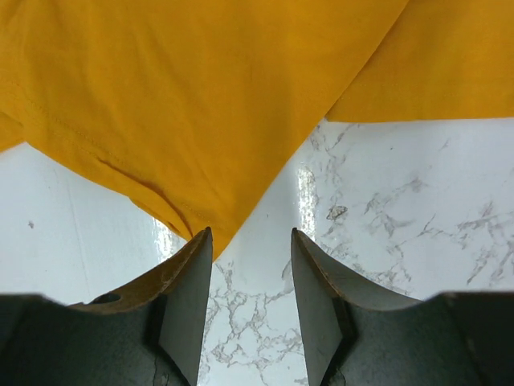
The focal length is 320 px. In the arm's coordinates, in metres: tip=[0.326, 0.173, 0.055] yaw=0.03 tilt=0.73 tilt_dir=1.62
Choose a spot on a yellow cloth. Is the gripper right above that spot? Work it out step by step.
Yellow cloth: pixel (179, 104)
Where the gripper would land: (253, 218)
Offset right in the image ~ -0.040 m
Offset up in the image ~ 0.066 m
Image right, in the arm's axes = (cos(yaw), sin(yaw)) = (cos(0.03), sin(0.03)) = (1.000, 0.030)
Image up, in the arm's axes = (-sin(yaw), cos(yaw)) = (-0.030, 1.000)
Move = offset right * image right + offset up * image up = -0.040 * (1.000, 0.030) + 0.066 * (-0.030, 1.000) = (-0.042, 0.065) m
New position = tip + move = (0.326, 0.173) + (-0.042, 0.065) = (0.284, 0.238) m
Length of the move = sqrt((-0.042)**2 + 0.065**2) = 0.077 m
Lined up (within 0.02 m)? 0.077 >= 0.02, so no
